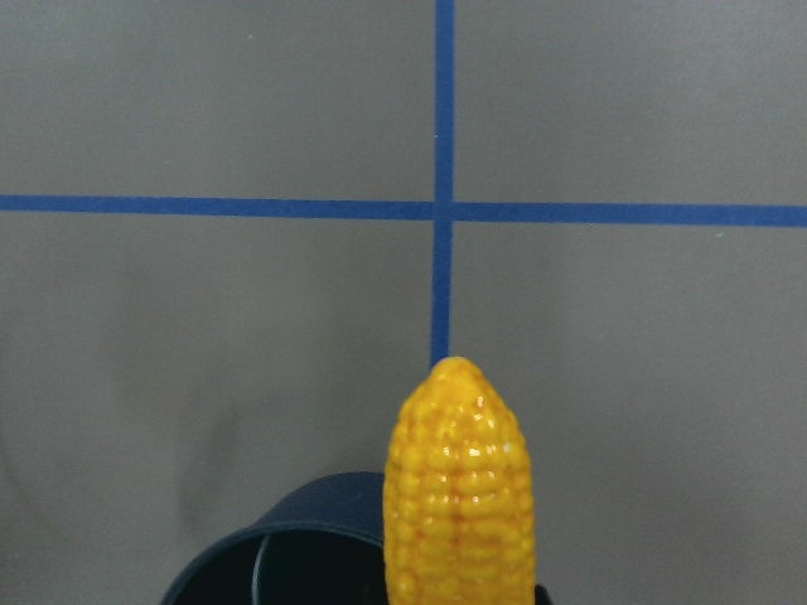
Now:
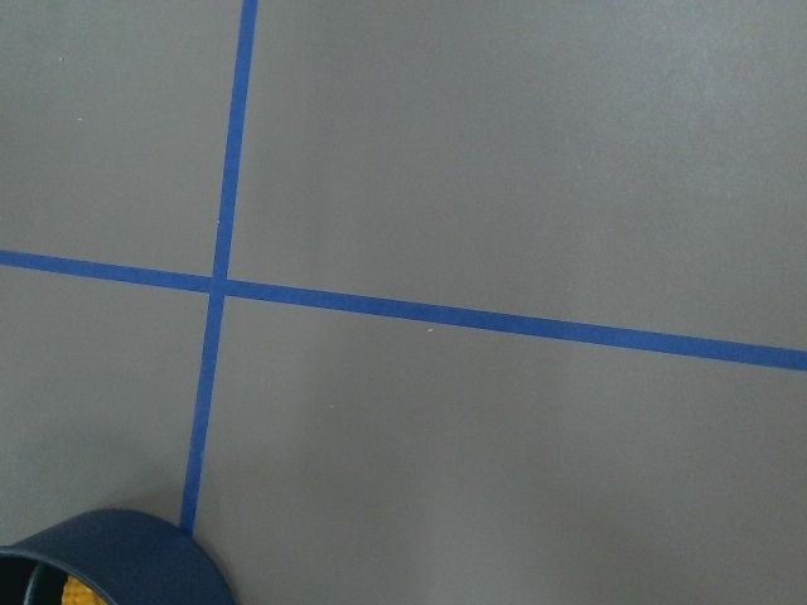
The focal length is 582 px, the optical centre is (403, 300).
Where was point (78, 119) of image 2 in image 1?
[252, 37]
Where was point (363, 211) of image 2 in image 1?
[618, 101]
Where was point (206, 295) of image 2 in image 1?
[431, 222]
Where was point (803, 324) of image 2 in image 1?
out of view
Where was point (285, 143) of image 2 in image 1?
[511, 33]
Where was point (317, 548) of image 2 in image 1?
[593, 494]
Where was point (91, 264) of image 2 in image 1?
[286, 202]
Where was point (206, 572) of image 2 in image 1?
hidden
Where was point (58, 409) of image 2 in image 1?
[266, 369]
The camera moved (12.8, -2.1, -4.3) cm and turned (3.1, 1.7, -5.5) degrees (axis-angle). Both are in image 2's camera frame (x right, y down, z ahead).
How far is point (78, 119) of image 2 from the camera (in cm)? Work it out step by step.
In image 1: (252, 37)
Lens distortion: small
Without the rotation = (252, 37) rotated by (-3.1, -1.7, 5.5) degrees = (261, 58)
Shift in x = 261 - 78 = 183 px
Pixels from centre = 261 - 403 = -142 px
Depth = (focal length · move right - pixels from centre · move ahead) / shift = (582 · 12.8 - (-142) · (-4.3)) / 183 = (7449.6 - 610.6) / 183 = 6839 / 183 = 37.4 cm
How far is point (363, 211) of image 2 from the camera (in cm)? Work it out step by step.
In image 1: (618, 101)
Lens distortion: small
Without the rotation = (618, 101) rotated by (-3.1, -1.7, 5.5) degrees = (611, 157)
Shift in x = 611 - 363 = 248 px
Pixels from centre = 611 - 403 = 208 px
Depth = (focal length · move right - pixels from centre · move ahead) / shift = (582 · 12.8 - 208 · (-4.3)) / 248 = (7449.6 - (-894.4)) / 248 = 8344 / 248 = 33.6 cm
